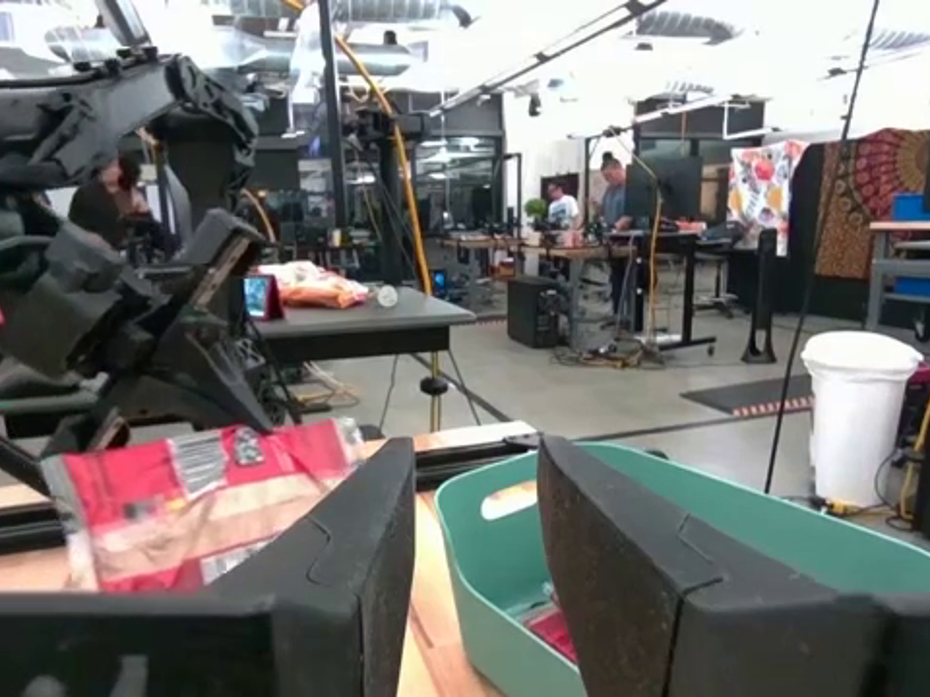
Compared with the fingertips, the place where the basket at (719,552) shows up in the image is lower.
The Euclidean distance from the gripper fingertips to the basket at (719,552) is 49 millimeters.
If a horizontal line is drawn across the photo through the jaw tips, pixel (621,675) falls below it.
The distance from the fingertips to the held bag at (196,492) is 250 millimeters.
